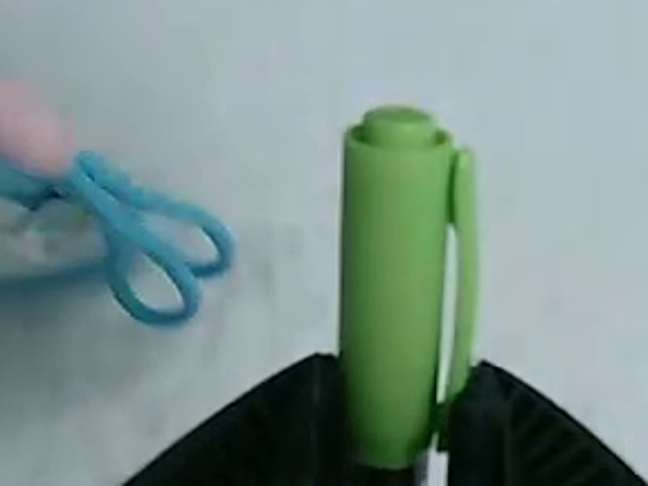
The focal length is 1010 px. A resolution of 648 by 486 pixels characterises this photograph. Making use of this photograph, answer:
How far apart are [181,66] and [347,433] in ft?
0.823

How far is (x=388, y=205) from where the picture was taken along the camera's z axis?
122 mm

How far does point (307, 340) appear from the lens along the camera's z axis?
0.333m

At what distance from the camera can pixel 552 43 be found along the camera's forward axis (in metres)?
0.347

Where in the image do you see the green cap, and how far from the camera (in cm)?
(397, 273), 12.5 cm

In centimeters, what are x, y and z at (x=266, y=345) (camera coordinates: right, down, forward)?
(-1.9, 3.3, 33.5)

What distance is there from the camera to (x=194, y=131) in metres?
0.359

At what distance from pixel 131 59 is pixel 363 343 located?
10.27 inches

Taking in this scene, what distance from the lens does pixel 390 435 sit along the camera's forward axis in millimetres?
134

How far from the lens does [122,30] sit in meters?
0.373

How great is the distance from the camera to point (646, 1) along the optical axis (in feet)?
1.131

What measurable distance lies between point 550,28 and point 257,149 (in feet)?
0.361

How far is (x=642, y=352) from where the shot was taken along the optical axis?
0.313 metres

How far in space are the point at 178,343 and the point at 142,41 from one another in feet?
0.360

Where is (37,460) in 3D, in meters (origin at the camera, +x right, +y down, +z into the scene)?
(-0.091, 0.070, 0.338)
